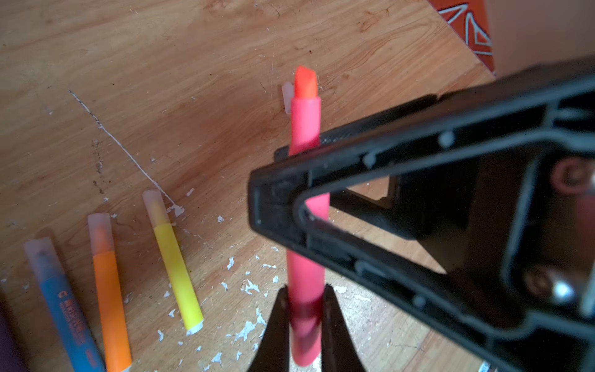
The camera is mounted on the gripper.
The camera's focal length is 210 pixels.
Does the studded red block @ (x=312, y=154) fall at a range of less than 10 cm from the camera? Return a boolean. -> I can't find the studded red block in this picture.
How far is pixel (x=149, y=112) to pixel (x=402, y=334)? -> 37.5 cm.
